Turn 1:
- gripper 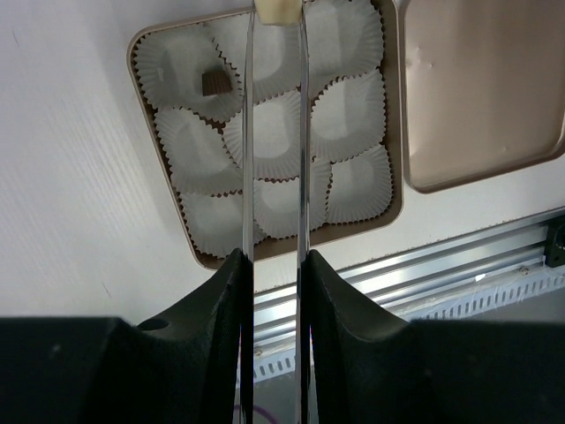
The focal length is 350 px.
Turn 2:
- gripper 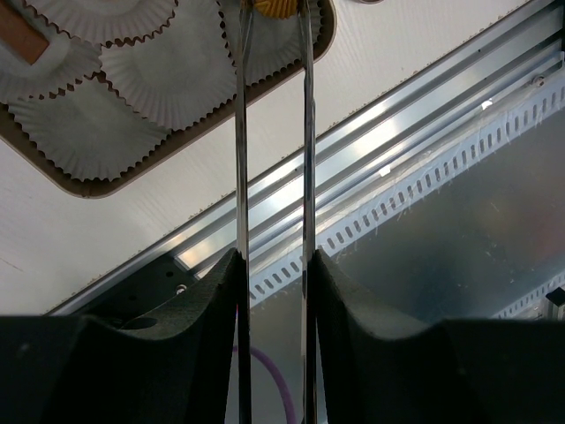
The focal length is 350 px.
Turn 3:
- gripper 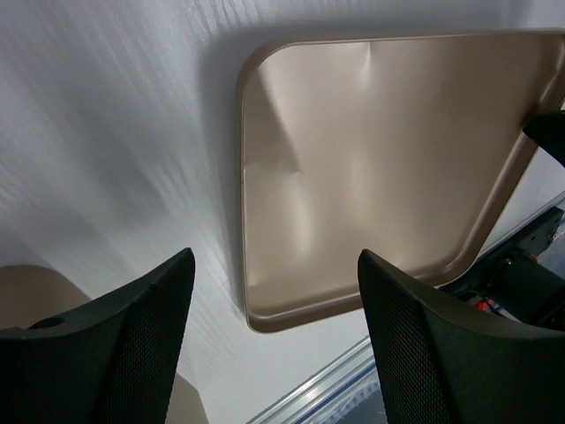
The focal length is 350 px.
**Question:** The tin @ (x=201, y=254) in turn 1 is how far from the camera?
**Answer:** 29.7 cm

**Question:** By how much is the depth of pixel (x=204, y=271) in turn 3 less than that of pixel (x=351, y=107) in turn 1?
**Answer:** 11.3 cm

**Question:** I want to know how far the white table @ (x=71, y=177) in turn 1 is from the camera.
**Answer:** 29.0 cm

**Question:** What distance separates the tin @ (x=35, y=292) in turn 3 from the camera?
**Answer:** 13.1 cm

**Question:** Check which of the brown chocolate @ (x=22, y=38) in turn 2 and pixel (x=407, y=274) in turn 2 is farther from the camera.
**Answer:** Pixel (x=407, y=274) in turn 2

